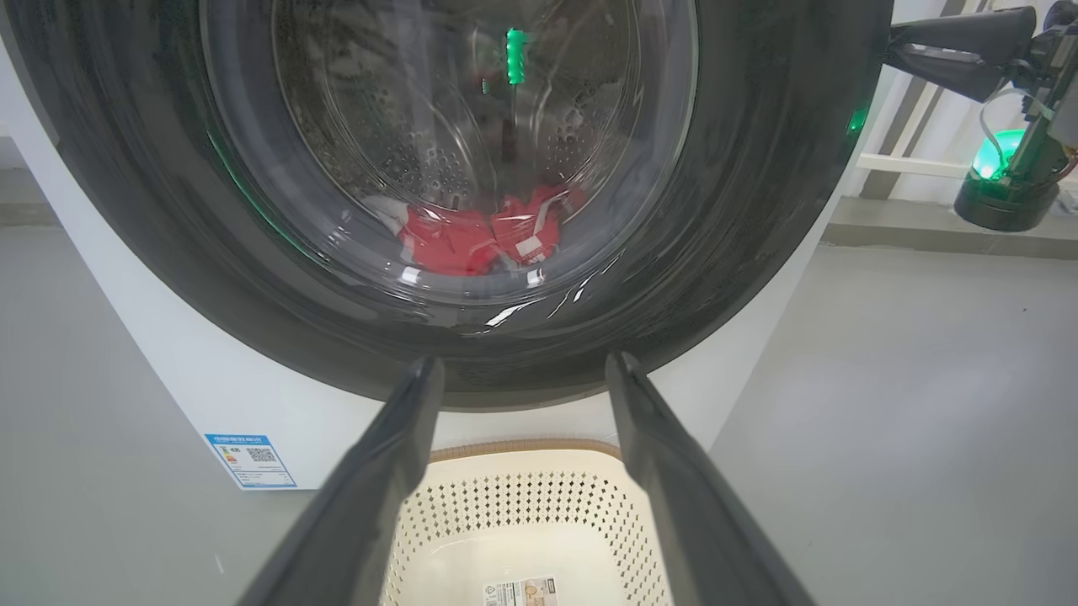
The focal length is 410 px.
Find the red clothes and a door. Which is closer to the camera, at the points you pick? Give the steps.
Red clothes: at (479, 240), depth ≈ 37.6 cm
Door: at (759, 210), depth ≈ 27.0 cm
Comparison: 27.0 < 37.6
Closer to the camera: door
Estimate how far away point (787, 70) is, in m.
0.22
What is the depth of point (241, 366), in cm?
36.4
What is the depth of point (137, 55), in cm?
21.2
